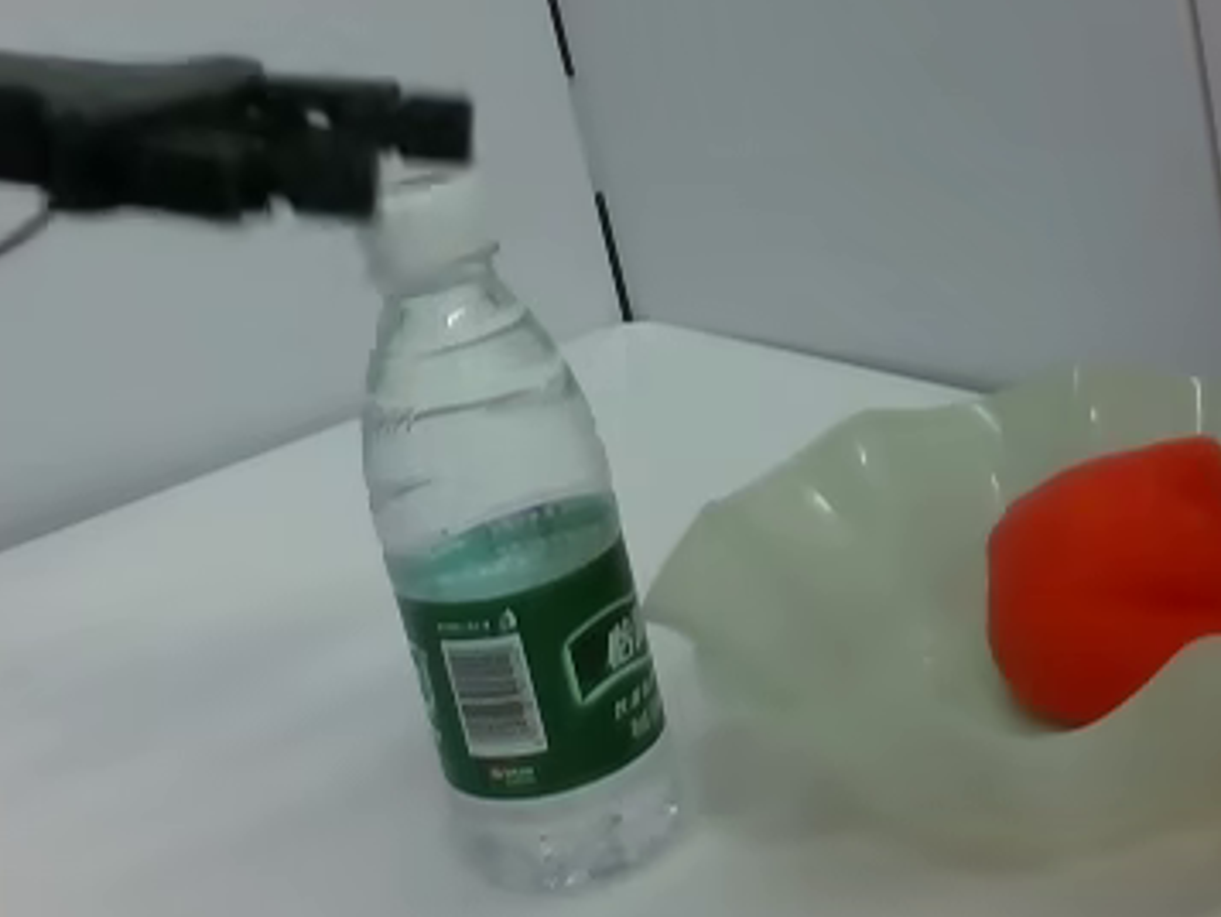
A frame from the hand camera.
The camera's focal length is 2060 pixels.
If an opening were sized for the cap seen at (432, 227) but the bottle seen at (494, 497) needed to pass through, would it be too wide or too narrow?
Answer: too narrow
Which would you need a bigger bag to carry, the cap seen at (432, 227) or the bottle seen at (494, 497)?
Answer: the bottle
If the photo is cropped starting at the upper edge, would the cap seen at (432, 227) be removed before the bottle seen at (494, 497)?
Answer: yes
Reading the picture upward from its lower edge, which comes last, the cap seen at (432, 227) or the bottle seen at (494, 497)?
Answer: the cap
